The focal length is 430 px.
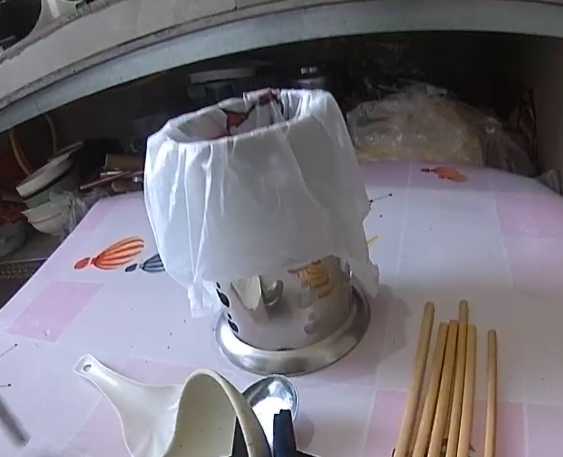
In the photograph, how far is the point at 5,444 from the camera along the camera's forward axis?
0.251m

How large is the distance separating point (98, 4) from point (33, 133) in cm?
88.5

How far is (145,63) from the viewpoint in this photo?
0.513 metres

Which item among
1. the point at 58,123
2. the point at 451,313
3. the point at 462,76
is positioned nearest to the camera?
the point at 451,313

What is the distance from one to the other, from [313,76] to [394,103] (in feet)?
1.122

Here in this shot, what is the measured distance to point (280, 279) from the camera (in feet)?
0.861

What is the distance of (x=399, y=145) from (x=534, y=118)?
0.959 ft

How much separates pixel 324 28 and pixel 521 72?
45.1 centimetres

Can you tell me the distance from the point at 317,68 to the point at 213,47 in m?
0.431

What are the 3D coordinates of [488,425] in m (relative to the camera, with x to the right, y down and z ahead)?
(0.122, 0.107, 0.207)

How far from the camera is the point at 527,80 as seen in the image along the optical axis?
2.115 ft

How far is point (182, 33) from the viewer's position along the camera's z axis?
0.440 m

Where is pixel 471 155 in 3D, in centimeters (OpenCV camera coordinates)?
(26.7, -11.5, 56.6)

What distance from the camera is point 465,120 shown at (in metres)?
0.590

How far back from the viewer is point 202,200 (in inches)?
8.89

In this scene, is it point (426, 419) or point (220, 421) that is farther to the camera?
point (426, 419)

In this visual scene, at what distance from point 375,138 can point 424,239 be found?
0.239 meters

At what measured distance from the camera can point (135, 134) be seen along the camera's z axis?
3.175ft

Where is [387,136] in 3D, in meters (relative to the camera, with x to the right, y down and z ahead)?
(0.148, -0.134, 0.585)

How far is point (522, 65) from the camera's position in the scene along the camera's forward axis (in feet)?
2.144

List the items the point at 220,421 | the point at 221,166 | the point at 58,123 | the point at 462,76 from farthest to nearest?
the point at 58,123 > the point at 462,76 > the point at 221,166 > the point at 220,421

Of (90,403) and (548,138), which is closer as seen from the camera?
(90,403)
